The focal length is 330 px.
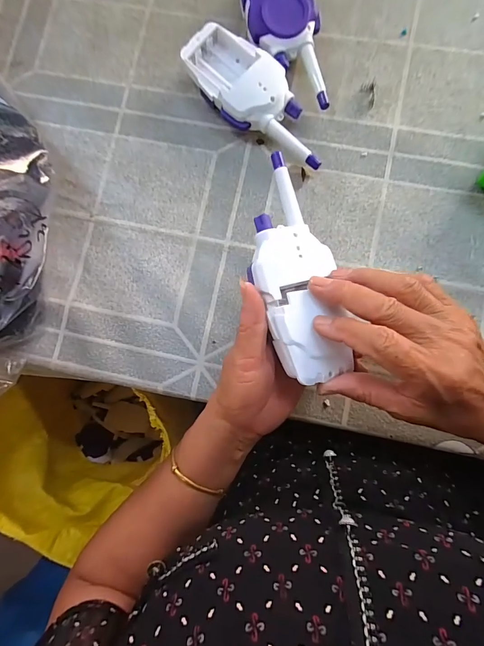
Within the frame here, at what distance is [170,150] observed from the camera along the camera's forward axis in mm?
326

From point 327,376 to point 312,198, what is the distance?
177 millimetres

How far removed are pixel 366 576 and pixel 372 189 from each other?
301 millimetres

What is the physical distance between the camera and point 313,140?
318mm

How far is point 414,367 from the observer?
0.619 ft

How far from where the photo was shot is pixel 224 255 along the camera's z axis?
1.032 feet

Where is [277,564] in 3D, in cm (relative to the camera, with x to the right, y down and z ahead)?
(2.1, 14.2, 19.3)

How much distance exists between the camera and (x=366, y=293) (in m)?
0.21

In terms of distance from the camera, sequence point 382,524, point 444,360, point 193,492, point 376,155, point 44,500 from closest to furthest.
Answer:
point 444,360 → point 382,524 → point 193,492 → point 376,155 → point 44,500

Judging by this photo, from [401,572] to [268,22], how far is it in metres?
0.43

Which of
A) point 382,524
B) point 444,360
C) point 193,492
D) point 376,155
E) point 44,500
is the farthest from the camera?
point 44,500

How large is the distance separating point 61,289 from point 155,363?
0.12 meters

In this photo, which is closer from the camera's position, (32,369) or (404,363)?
(404,363)

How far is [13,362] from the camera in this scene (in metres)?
0.31

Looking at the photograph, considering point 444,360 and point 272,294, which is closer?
point 444,360

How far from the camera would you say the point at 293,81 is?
12.80 inches

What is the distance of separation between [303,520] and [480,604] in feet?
0.32

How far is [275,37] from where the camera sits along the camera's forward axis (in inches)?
11.79

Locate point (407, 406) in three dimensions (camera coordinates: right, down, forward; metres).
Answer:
(0.109, 0.055, 0.216)

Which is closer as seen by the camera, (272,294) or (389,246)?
(272,294)

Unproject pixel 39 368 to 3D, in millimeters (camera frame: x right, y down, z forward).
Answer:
(-192, 44, 313)

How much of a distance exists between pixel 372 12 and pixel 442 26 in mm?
67

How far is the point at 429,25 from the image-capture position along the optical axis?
316 mm
